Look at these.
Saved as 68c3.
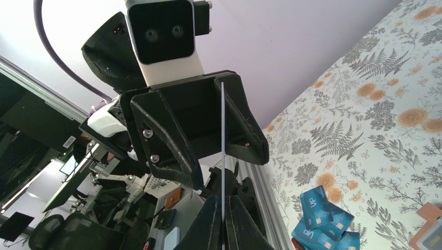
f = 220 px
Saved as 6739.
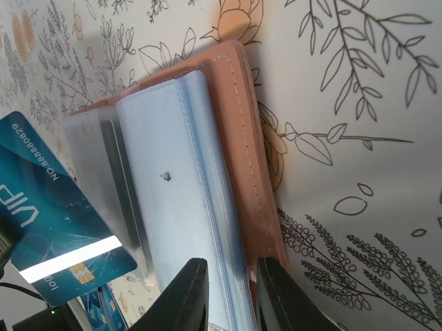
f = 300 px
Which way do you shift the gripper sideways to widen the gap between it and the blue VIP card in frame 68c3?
left
